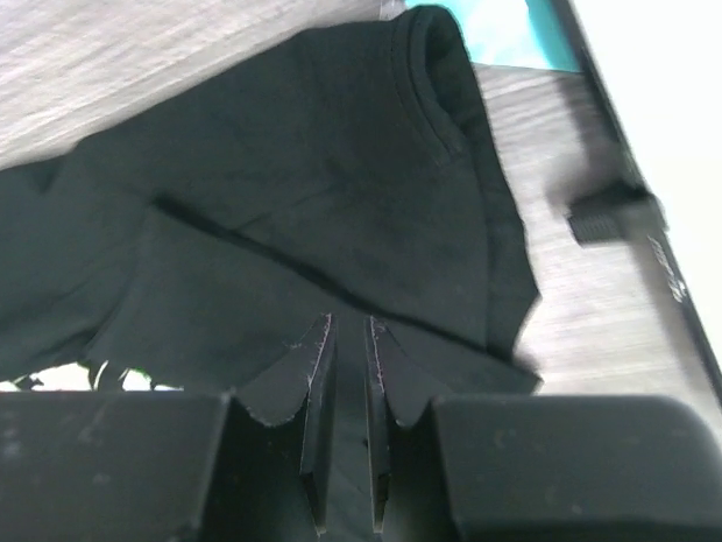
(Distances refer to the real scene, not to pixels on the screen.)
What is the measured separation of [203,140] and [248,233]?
1.74 inches

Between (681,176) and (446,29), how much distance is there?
0.288 feet

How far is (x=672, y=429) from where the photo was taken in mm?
33

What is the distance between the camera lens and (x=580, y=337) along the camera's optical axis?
7.99 inches

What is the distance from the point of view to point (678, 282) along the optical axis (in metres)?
0.16

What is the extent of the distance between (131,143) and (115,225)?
4.2 cm

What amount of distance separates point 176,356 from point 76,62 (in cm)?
14.4

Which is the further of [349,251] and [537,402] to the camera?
[349,251]

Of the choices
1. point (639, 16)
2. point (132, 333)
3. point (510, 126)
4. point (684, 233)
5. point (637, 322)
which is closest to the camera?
point (639, 16)

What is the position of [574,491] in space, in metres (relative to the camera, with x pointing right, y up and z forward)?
(0.014, -0.015, 0.031)

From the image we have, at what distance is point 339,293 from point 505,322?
0.07m

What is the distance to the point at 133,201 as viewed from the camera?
0.21 meters

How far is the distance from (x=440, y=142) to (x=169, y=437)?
13.8cm

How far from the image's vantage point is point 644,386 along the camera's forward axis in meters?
0.21

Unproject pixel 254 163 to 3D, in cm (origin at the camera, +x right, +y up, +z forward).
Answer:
(-4.5, 4.5, 19.2)

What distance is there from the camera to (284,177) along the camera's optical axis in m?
0.19

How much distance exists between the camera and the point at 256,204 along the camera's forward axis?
20.0 cm

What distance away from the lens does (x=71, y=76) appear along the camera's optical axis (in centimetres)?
19.6

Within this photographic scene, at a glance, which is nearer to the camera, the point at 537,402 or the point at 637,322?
the point at 537,402

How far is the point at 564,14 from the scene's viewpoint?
131 millimetres

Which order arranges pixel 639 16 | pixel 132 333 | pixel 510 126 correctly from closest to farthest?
pixel 639 16 → pixel 510 126 → pixel 132 333

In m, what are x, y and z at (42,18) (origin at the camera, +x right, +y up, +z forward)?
(-0.133, 0.105, 0.187)

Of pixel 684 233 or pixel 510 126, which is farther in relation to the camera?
pixel 510 126
